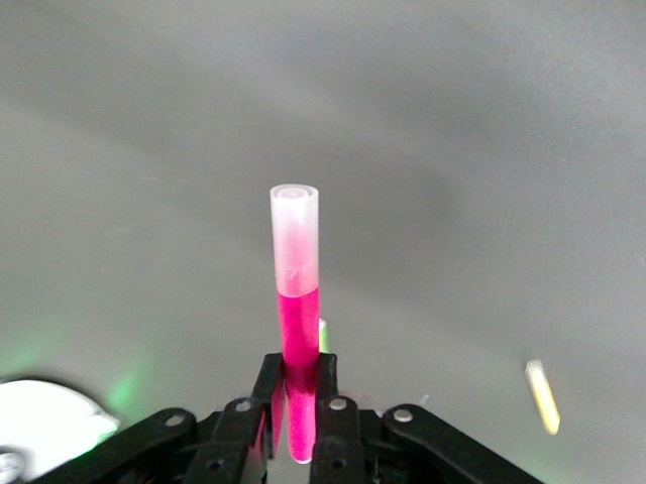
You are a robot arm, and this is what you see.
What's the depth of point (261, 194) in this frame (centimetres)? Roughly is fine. 33 centimetres
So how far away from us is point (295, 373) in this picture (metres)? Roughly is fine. 0.14 metres
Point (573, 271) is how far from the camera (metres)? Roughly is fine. 0.34 metres
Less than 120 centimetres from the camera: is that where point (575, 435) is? Yes
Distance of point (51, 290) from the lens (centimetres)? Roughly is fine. 44 centimetres
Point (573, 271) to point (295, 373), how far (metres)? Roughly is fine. 0.30 metres
